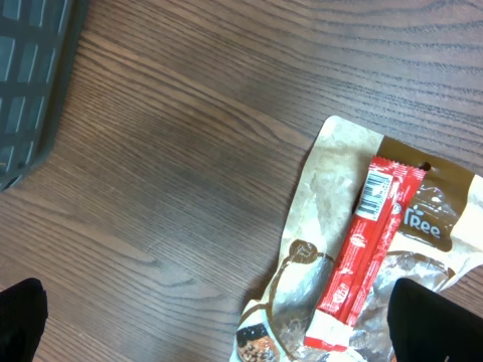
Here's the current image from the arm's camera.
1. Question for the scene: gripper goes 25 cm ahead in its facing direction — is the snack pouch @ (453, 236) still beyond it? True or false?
False.
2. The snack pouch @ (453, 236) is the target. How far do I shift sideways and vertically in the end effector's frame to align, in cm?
17.3 right; 6.4 down
